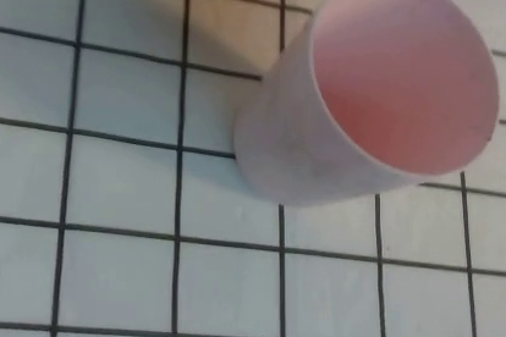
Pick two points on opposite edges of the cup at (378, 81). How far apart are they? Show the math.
True size ≈ 10.6 cm
Edges: (239, 114), (490, 56)
Size in the image = √((490 − 239)² + (114 − 56)²) = 258 px
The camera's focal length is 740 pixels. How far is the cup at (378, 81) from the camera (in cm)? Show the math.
Distance from the camera = focal length × true size ÷ size in the image = 740 × 10.6 ÷ 258 = 30.4 cm
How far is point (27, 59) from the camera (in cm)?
32.9
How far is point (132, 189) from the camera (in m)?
0.329
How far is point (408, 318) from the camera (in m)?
0.358
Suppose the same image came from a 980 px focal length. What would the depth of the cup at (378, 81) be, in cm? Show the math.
Distance from the camera = focal length × true size ÷ size in the image = 980 × 10.6 ÷ 258 = 40.3 cm
